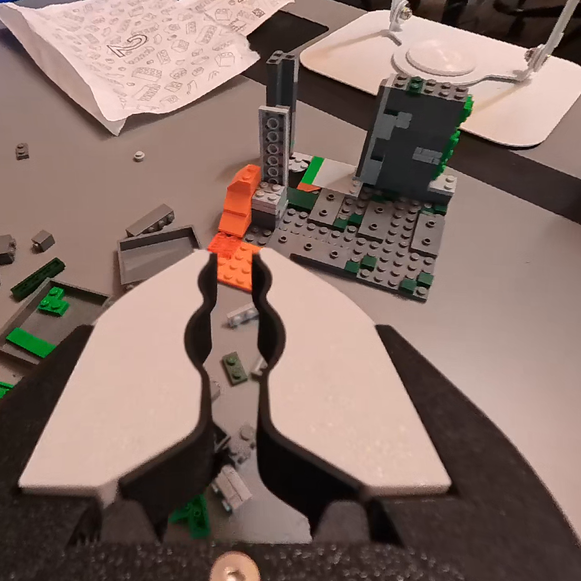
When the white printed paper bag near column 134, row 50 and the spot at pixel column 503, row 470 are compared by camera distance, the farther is the white printed paper bag near column 134, row 50.
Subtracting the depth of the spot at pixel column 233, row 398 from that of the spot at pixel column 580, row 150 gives 15 cm.
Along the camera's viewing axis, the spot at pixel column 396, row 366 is 9 cm out.
